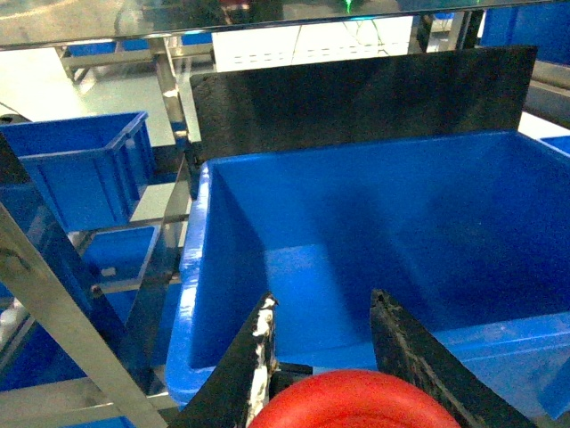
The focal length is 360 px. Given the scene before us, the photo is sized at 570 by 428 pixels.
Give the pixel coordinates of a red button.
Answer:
(356,402)

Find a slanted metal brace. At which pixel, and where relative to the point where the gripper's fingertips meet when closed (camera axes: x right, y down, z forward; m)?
(54, 295), offset (-0.194, 0.036, 0.179)

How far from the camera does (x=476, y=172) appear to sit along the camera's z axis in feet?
1.86

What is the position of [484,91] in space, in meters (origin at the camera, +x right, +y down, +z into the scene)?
(0.279, -0.190, 0.523)

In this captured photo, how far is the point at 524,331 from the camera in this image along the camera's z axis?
243 mm

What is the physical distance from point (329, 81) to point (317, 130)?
0.07 metres

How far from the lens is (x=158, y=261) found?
642 mm

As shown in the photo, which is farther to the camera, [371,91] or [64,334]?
[371,91]

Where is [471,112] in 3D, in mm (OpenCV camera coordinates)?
(268, -163, 537)

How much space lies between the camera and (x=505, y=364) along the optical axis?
0.28 meters

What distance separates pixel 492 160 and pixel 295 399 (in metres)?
0.60

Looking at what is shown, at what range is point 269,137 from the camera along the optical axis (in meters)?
0.52

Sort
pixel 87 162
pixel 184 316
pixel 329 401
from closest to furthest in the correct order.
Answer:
pixel 329 401 < pixel 184 316 < pixel 87 162

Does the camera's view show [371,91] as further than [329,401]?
Yes

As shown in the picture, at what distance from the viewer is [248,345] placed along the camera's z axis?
2.96 inches

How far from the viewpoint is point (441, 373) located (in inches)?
2.64

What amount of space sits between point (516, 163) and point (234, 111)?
16.45 inches

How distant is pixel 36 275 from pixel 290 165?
34.1cm

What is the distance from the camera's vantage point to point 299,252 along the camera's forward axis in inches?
23.16
